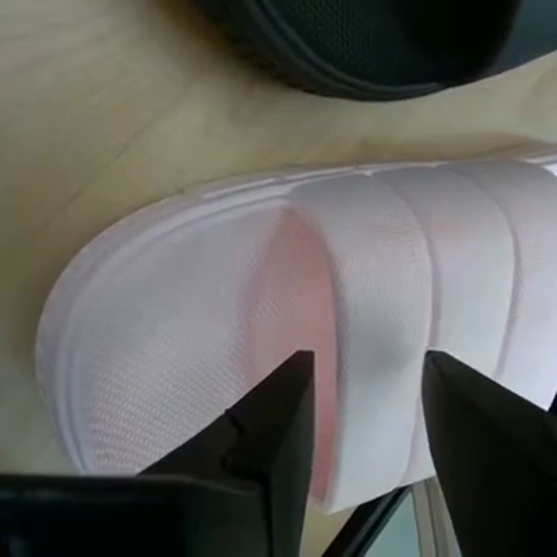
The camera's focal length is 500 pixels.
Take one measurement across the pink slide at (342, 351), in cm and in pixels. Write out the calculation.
Actual span ≈ 8.5 cm
Endpoints: (326, 170), (356, 503)
Span in the image = √((356 - 326)² + (503 - 170)²) = 334 px
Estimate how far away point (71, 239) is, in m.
0.098
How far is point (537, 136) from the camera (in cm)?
18.9
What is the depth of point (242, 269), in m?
0.123
